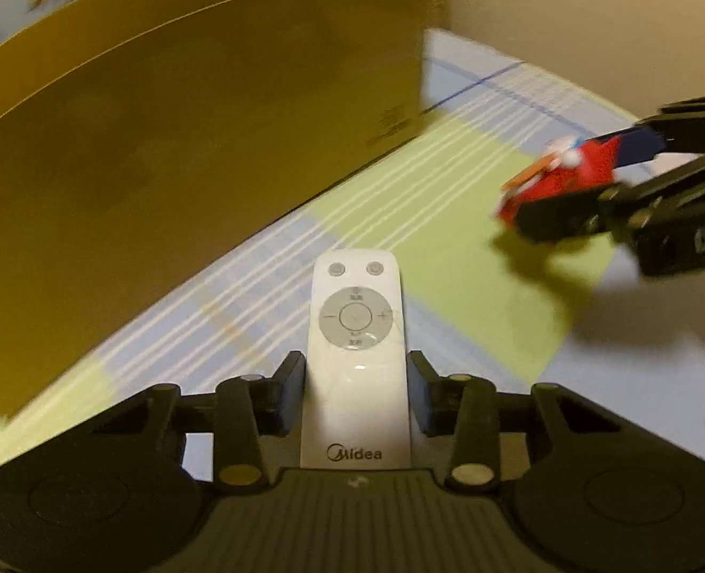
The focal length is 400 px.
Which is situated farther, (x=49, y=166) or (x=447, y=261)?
(x=447, y=261)

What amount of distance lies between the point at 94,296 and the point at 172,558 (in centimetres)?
15.6

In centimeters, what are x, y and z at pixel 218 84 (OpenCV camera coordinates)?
(-5.4, -7.9, 13.7)

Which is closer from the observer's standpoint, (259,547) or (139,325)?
(259,547)

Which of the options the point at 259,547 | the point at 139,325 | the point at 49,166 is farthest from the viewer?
the point at 139,325

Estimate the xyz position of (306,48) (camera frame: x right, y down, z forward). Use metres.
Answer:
(-0.021, -0.105, 0.153)

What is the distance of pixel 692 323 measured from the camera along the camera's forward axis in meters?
0.169

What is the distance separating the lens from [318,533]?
0.049m

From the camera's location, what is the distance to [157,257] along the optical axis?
17.5cm

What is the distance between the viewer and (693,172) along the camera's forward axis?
85mm

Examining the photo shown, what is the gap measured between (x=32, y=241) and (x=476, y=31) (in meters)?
0.971

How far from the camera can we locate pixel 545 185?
0.489 ft

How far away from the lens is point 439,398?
104mm

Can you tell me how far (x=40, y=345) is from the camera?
0.485 feet

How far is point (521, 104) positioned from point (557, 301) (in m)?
0.196

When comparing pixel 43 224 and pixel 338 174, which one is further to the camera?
pixel 338 174

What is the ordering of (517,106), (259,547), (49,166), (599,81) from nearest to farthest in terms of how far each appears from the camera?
(259,547)
(49,166)
(517,106)
(599,81)

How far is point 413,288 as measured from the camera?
0.195 meters

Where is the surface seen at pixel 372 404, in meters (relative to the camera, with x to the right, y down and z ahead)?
(0.007, 0.043, 0.141)

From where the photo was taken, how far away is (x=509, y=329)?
179 millimetres

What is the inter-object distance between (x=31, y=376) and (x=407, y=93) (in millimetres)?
271

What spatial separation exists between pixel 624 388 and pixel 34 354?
288 millimetres

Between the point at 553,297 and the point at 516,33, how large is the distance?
0.814m
